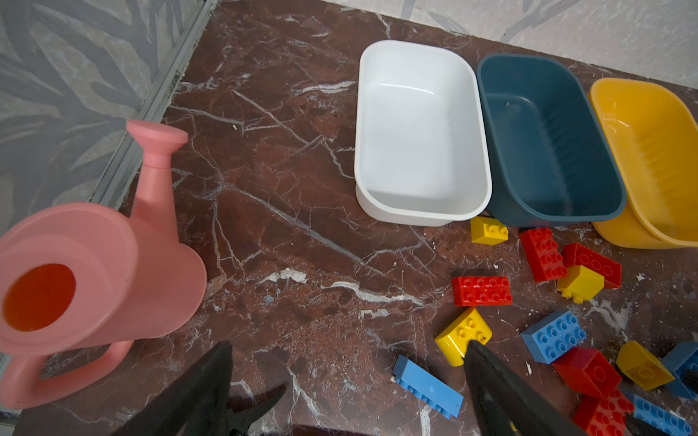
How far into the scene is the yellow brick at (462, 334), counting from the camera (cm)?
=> The estimated depth of the yellow brick at (462, 334) from the camera is 27.7 cm.
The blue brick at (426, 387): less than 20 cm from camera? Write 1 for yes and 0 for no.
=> 0
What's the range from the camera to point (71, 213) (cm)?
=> Point (71, 213) sits 17.4 cm from the camera.
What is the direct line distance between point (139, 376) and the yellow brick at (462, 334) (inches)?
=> A straight line from point (139, 376) to the yellow brick at (462, 334) would be 13.5 in long.
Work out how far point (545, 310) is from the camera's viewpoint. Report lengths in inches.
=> The distance from the camera to point (545, 310) is 12.5 in.
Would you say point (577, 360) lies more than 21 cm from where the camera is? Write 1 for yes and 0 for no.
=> 1
